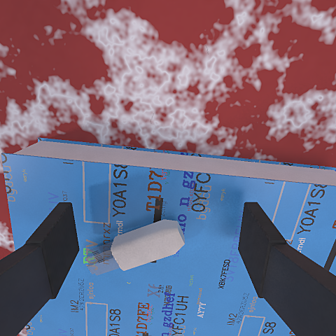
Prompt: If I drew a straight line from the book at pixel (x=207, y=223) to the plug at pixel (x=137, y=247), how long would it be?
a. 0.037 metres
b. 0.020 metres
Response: a

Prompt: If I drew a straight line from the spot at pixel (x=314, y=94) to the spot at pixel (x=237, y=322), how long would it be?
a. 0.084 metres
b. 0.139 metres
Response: b

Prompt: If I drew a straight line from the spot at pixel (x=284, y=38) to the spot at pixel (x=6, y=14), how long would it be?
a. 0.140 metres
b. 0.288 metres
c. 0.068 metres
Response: a

